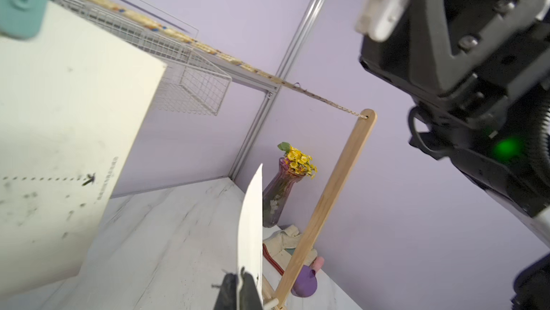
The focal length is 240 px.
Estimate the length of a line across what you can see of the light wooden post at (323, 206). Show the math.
Physical size ≈ 43.7 cm
Endpoints: (277, 299), (372, 110)
Apparent size = √((372 - 277)² + (299 - 110)²) = 212 px
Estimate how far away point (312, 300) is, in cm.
64.1
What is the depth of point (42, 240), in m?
0.127
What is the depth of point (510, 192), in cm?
20.6
